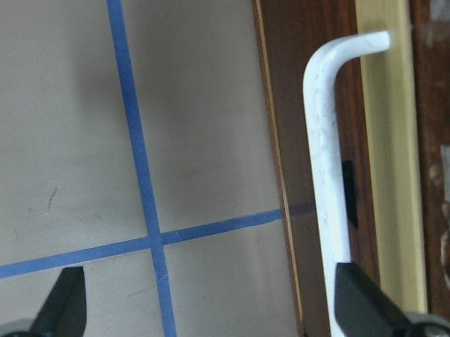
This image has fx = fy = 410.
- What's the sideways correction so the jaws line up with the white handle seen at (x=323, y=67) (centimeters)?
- Right 4.3 cm.
